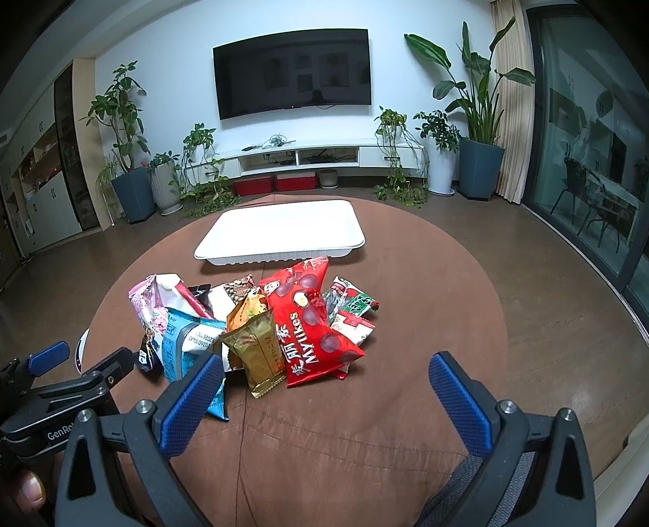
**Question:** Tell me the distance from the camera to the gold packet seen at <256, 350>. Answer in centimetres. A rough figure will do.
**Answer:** 18

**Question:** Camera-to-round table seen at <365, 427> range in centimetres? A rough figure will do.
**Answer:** 16

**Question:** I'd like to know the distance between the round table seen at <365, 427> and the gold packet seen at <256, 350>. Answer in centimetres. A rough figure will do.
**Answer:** 10

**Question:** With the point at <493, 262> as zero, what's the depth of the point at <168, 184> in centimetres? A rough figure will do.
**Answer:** 56

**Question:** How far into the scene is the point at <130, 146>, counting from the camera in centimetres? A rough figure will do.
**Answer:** 175

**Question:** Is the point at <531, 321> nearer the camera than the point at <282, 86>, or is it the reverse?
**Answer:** point at <531, 321>

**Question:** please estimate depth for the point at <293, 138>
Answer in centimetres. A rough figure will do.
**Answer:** 207

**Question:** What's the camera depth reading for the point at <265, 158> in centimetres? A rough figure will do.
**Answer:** 205

